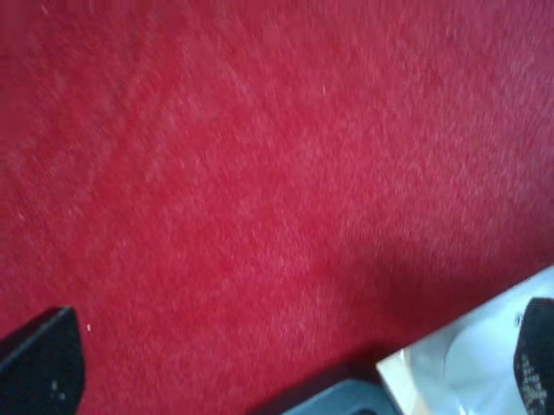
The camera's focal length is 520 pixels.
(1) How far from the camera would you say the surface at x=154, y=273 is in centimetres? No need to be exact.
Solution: 30 cm
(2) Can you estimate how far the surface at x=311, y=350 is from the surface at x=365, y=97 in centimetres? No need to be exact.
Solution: 15 cm
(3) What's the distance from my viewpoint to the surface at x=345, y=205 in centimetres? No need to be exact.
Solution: 29 cm
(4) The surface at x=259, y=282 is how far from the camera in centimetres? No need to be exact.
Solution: 30 cm
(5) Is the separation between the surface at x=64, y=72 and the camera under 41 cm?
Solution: yes
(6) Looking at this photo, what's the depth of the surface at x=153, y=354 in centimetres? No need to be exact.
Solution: 31 cm
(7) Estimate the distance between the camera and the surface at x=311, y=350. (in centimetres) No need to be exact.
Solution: 30 cm
